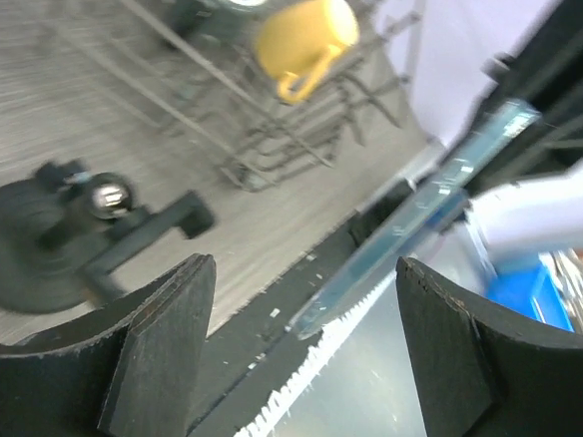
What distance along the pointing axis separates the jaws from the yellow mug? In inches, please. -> 13.5
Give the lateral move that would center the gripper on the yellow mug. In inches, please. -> 0.3 left
